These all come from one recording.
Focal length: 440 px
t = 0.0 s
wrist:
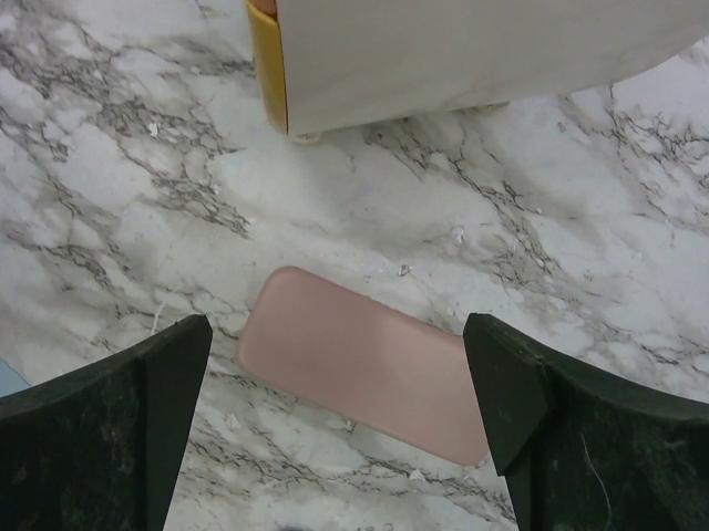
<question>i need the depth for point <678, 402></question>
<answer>7.6cm.</answer>
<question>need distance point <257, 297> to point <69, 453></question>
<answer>20.1cm.</answer>
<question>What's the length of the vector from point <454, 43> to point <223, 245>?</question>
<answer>18.8cm.</answer>
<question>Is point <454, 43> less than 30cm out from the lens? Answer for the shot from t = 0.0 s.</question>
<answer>Yes.</answer>
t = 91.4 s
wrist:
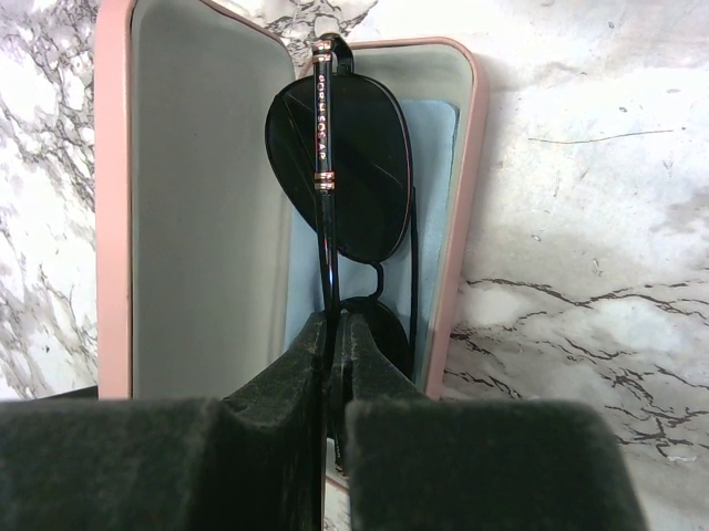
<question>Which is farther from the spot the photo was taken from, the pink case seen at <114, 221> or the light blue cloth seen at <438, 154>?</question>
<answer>The light blue cloth.</answer>
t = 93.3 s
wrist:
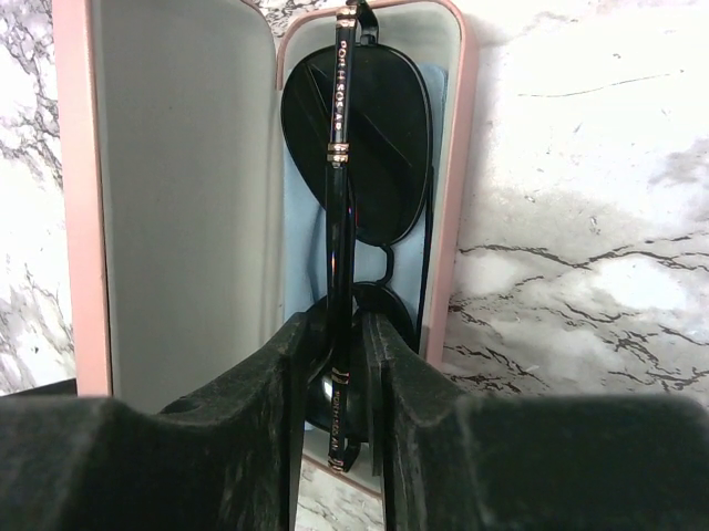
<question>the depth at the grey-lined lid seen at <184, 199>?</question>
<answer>12.5cm.</answer>
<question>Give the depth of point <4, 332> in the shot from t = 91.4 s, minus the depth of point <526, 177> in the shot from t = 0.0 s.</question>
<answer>10.9cm.</answer>
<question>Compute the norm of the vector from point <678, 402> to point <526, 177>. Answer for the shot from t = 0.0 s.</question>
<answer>24.7cm.</answer>
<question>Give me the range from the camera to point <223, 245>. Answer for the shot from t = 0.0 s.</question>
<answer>27.7cm.</answer>
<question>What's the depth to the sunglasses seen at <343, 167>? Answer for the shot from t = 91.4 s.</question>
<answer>13.5cm.</answer>
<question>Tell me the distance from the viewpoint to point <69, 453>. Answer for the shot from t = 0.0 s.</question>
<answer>7.5cm.</answer>
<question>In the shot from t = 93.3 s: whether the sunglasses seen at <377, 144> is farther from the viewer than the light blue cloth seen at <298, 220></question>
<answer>No.</answer>
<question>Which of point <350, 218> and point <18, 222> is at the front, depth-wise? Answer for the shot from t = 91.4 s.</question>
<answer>Point <350, 218>.</answer>
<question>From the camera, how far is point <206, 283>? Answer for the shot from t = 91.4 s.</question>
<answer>13.8cm.</answer>
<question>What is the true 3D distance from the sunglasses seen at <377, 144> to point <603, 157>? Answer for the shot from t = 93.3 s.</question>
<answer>6.2cm.</answer>
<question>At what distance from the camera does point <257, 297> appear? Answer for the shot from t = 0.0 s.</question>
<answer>27.6cm.</answer>
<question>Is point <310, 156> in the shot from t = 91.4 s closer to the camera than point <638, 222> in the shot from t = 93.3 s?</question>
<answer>No.</answer>
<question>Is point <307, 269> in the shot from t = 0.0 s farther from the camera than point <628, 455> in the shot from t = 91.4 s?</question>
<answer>Yes.</answer>
